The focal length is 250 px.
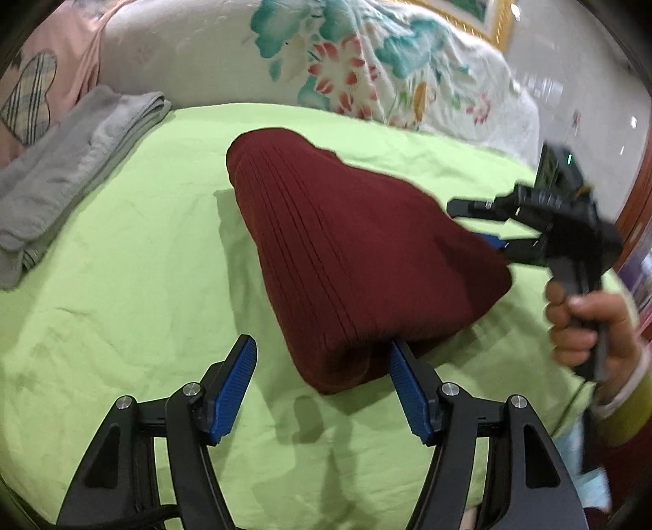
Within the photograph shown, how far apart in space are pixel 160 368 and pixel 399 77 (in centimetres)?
73.6

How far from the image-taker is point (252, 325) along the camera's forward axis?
0.625 feet

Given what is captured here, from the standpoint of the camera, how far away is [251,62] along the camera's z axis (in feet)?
1.313

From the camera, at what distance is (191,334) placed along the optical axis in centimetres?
17.3

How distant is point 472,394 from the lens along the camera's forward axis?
17.9 centimetres

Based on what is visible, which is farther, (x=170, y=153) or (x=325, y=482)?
(x=170, y=153)

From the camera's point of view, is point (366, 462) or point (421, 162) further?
point (421, 162)

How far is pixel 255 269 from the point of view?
229 millimetres

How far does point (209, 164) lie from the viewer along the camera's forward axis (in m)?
0.333

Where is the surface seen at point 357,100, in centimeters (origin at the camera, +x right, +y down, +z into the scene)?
(9.0, -43.4, 51.5)

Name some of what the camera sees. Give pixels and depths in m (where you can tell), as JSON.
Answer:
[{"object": "dark red ribbed sweater", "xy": [346, 244]}, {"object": "folded grey cloth", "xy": [61, 183]}, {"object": "light green bed sheet", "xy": [122, 306], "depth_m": 0.170}, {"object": "floral pillow", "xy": [366, 61], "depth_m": 0.433}]

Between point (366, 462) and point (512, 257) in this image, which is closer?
point (366, 462)

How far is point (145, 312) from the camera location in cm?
17.4

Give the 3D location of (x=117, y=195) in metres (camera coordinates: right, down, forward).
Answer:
(-0.295, -0.113, 0.263)

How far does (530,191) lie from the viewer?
136 millimetres

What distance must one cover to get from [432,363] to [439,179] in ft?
1.324

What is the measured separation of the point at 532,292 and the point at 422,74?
0.609 meters

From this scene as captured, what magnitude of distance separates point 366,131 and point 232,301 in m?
0.500
